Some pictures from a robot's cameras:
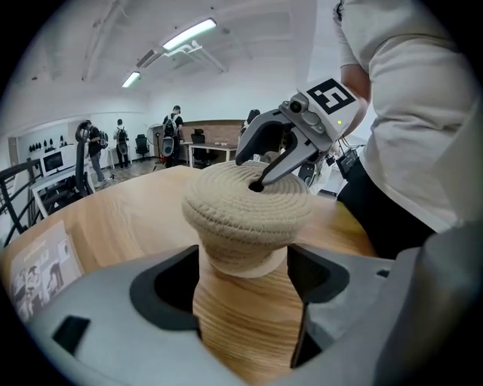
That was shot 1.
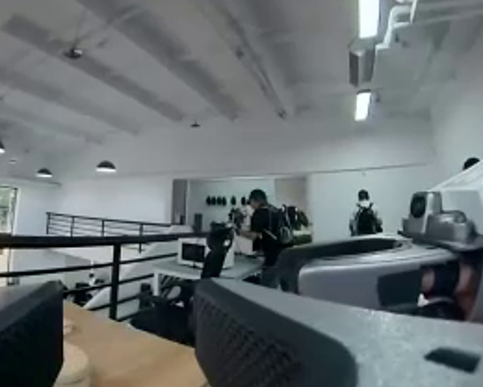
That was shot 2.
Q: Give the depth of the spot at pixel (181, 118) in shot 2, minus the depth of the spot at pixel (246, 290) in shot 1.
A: 6.60 m
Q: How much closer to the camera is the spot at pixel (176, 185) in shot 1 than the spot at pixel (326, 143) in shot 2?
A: 5.55 m
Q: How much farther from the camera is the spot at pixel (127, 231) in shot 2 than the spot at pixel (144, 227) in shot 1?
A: 6.30 m
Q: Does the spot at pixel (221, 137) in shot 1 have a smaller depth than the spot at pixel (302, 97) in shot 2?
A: yes
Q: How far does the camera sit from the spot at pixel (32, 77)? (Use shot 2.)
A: 3.88 m
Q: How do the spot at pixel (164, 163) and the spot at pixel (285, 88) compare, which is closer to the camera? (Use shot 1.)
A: the spot at pixel (285, 88)
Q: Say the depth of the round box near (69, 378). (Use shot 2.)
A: 0.49 m
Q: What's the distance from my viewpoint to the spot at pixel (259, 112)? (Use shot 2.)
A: 6.49 m
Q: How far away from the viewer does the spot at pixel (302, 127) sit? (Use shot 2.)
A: 6.13 m
